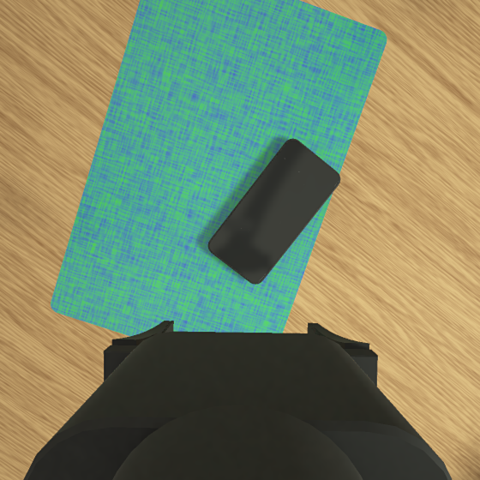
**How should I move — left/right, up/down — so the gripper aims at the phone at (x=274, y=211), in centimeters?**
3.6 centimeters to the right, 8.3 centimeters up

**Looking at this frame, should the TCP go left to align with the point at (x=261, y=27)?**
No

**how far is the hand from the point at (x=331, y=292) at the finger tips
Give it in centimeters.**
15.4 centimeters

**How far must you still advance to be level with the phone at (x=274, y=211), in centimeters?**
10.3 centimeters

